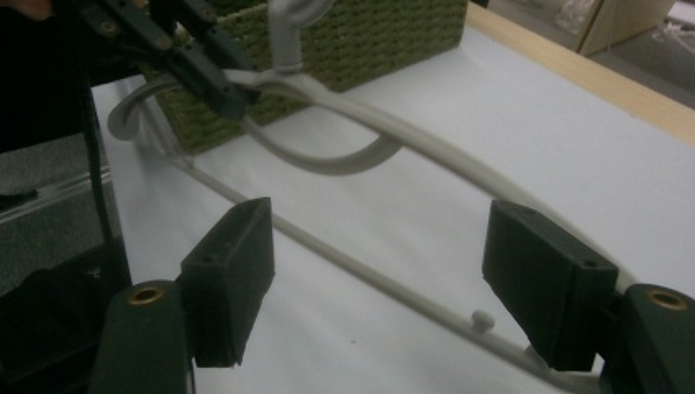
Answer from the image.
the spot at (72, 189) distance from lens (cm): 118
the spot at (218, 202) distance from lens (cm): 33
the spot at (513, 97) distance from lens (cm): 40
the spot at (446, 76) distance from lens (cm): 43
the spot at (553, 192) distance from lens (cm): 31
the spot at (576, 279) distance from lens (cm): 7
